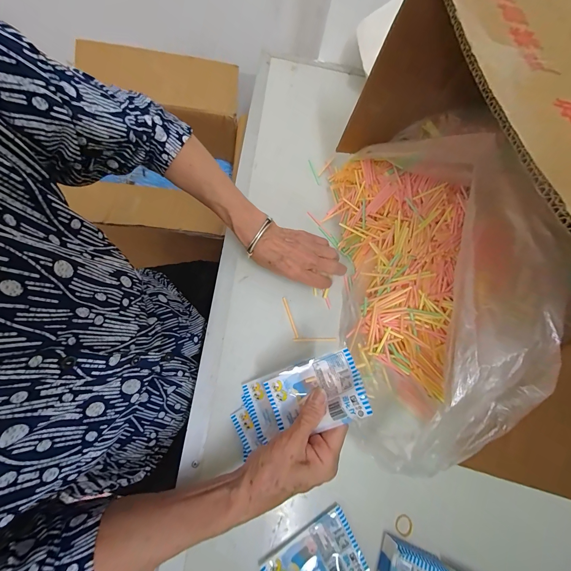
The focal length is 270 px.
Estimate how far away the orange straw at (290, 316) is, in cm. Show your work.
Endpoints: (284, 297), (297, 340)
Physical span ≈ 6.7 cm
Span in the image = √((297 − 284)² + (340 − 297)²) = 45 px
Distance = focal length × physical span ÷ span in the image = 270 × 6.7 ÷ 45 = 40.2 cm
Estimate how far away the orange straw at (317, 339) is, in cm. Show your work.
Endpoints: (293, 339), (335, 340)
Physical span ≈ 6.1 cm
Span in the image = √((335 − 293)² + (340 − 339)²) = 42 px
Distance = focal length × physical span ÷ span in the image = 270 × 6.1 ÷ 42 = 39.2 cm
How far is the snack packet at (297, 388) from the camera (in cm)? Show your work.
Endpoints: (272, 411), (362, 379)
Physical span ≈ 9.8 cm
Span in the image = √((362 − 272)² + (411 − 379)²) = 96 px
Distance = focal length × physical span ÷ span in the image = 270 × 9.8 ÷ 96 = 27.6 cm
